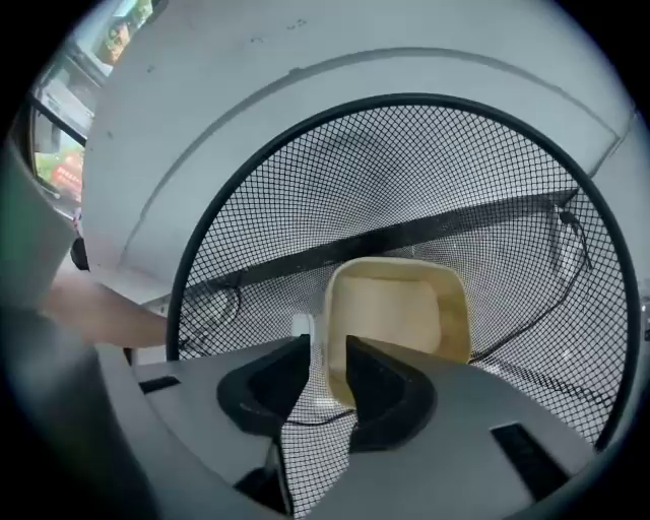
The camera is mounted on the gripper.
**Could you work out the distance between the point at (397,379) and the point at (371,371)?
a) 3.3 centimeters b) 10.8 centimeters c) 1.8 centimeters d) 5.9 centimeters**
c

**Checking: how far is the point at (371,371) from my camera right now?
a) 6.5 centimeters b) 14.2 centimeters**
a

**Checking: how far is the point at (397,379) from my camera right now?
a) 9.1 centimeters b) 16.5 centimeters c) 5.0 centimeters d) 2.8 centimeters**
c

